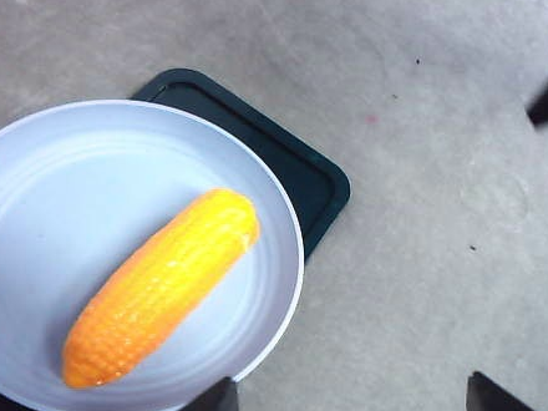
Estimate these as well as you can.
**how far do I still have to push forward to be even with the plate at pixel [59, 197]**
236 millimeters

**What is the distance between the camera and the corn at pixel [174, 269]?**
318 millimeters

**Give the horizontal offset in the image from the fingertips to the corn at pixel [174, 269].**
left by 102 millimeters

